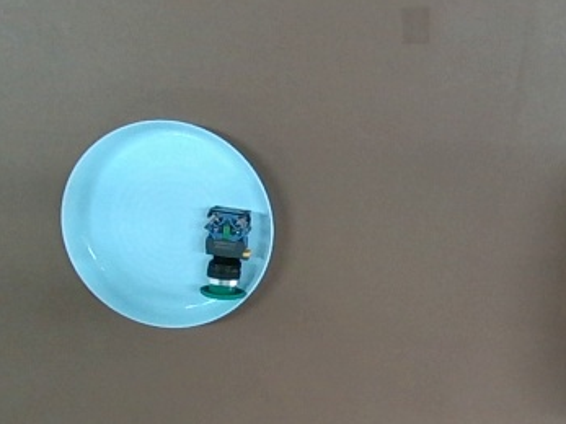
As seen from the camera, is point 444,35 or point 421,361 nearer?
point 444,35

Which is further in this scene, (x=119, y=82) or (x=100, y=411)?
(x=100, y=411)

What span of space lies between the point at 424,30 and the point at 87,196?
1.076 ft

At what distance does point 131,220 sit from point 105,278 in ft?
0.193

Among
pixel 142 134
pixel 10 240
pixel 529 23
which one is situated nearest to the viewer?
pixel 529 23

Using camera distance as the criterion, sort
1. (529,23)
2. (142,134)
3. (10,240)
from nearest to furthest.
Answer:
(529,23)
(142,134)
(10,240)

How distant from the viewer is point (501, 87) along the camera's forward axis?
53.2 centimetres

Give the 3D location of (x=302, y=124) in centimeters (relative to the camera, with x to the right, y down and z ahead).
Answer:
(1.8, -7.5, 56.0)

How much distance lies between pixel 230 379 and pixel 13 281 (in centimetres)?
21.9

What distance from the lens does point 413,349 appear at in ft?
1.905

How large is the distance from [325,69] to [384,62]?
50 mm

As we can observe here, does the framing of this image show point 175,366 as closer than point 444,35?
No

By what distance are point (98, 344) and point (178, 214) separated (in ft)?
0.496

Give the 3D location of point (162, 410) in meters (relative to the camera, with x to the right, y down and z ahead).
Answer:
(-0.116, 0.193, 0.621)

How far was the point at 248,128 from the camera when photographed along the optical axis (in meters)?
0.566

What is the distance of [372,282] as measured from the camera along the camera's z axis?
1.887ft

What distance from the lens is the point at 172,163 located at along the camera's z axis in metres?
0.577

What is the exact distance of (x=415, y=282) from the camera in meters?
0.570

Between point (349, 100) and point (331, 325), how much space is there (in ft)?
0.675

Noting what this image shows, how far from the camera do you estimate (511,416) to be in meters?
0.580

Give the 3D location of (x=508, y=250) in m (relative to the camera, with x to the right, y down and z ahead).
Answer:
(0.205, 0.035, 0.554)

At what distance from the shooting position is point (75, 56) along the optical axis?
57.5 cm

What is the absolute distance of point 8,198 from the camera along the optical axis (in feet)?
1.981
